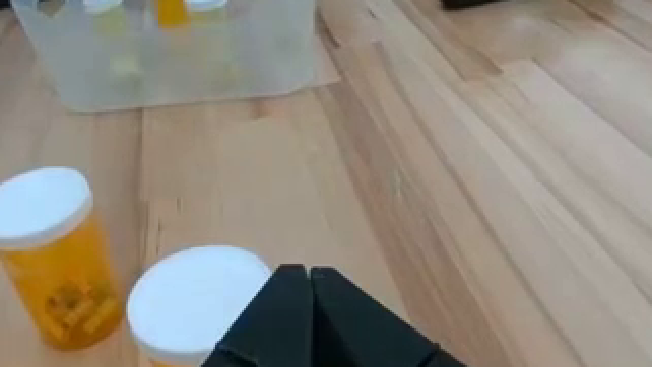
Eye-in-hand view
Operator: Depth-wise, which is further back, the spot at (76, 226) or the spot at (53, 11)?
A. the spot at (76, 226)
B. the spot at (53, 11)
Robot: B.
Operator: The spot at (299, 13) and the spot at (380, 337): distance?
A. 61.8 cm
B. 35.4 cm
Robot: B.
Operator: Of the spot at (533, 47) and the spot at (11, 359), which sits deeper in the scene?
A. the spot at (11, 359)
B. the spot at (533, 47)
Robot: B.
